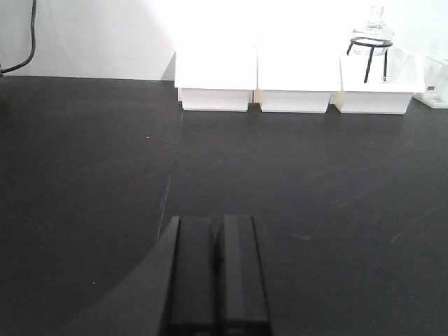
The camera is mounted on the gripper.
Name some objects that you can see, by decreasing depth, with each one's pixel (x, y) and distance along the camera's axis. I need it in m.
white plastic bin: [404, 78]; 0.687 m
clear glass bottle: [374, 27]; 0.665 m
black metal tripod stand: [385, 44]; 0.654 m

